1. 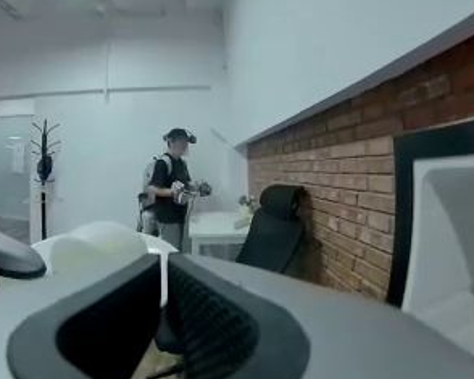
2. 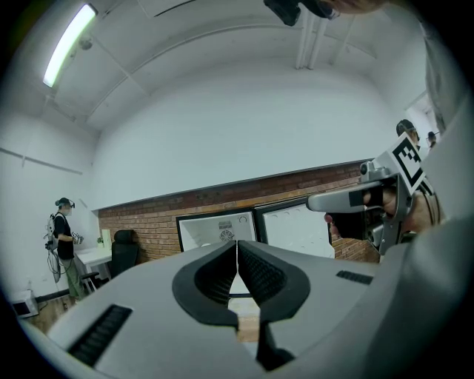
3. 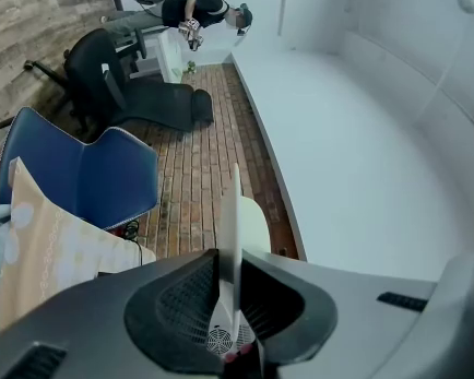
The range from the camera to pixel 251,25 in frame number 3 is 1.54 m.
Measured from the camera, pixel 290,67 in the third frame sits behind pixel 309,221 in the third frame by 0.83 m.
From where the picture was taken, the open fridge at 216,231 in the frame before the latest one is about 0.70 m away.
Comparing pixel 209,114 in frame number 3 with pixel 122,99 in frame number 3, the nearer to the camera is pixel 122,99 in frame number 3.
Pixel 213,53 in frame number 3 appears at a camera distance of 1.81 m.
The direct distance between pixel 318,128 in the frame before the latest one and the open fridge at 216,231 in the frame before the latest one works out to 1.16 m.
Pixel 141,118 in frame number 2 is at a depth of 1.09 m.
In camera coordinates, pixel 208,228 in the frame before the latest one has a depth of 0.71 m.
